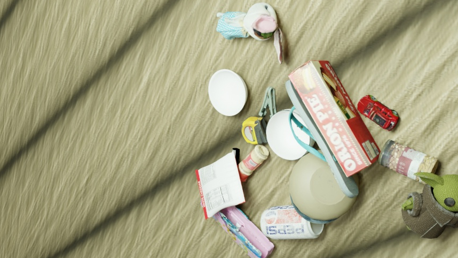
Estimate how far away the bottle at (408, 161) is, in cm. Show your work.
Edge pixels: (381, 151), (434, 172)
Physical span ≈ 11.4 cm
Span in the image = sqrt((434 - 381)^2 + (172 - 151)^2) = 57 px
Focal length ≈ 490 px
Distance = focal length * physical span / span in the image = 490 * 11.4 / 57 = 98.0 cm
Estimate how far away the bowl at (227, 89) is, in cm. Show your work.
Edge pixels: (227, 69), (227, 116)
Physical span ≈ 11.2 cm
Span in the image = 116 - 69 = 47 px
Distance = focal length * physical span / span in the image = 490 * 11.2 / 47 = 116.8 cm
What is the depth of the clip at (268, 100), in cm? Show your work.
Edge pixels: (272, 87), (263, 117)
Physical span ≈ 7.2 cm
Span in the image = sqrt((272 - 263)^2 + (117 - 87)^2) = 31 px
Distance = focal length * physical span / span in the image = 490 * 7.2 / 31 = 113.8 cm
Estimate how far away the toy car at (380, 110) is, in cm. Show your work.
Edge pixels: (359, 100), (396, 125)
Physical span ≈ 9.2 cm
Span in the image = sqrt((396 - 359)^2 + (125 - 100)^2) = 45 px
Distance = focal length * physical span / span in the image = 490 * 9.2 / 45 = 100.2 cm
